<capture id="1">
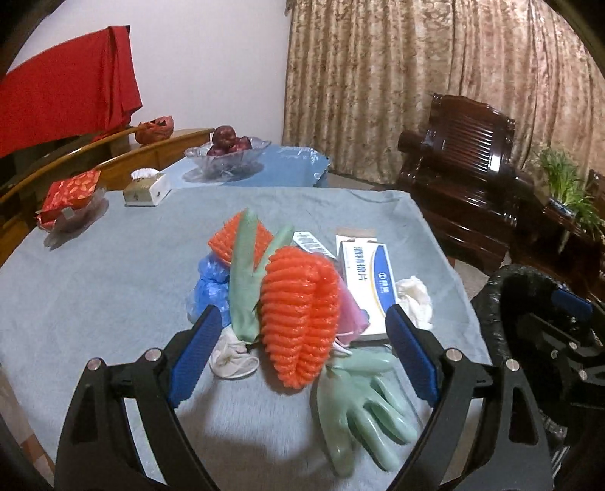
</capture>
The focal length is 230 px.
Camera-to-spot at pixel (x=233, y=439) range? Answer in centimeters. around 13.6 centimetres
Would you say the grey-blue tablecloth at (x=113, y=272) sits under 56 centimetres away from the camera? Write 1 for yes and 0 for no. 1
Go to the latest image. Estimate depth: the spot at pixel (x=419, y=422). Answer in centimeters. around 14.3 centimetres
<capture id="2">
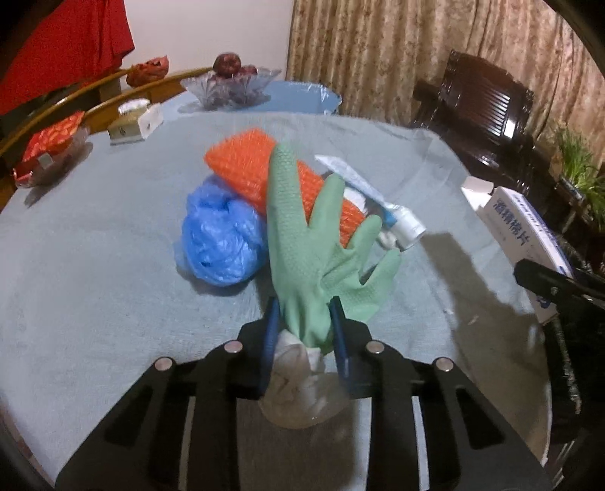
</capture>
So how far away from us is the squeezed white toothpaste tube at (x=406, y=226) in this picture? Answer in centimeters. around 18.6 centimetres
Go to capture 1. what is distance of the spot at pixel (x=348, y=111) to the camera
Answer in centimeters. around 189.4 centimetres
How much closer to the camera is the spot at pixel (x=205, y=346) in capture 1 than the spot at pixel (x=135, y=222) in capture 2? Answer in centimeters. 11.3 centimetres
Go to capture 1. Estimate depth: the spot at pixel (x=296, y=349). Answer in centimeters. around 15.9 centimetres
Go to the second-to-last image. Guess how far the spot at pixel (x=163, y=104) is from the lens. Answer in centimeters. around 118.8 centimetres
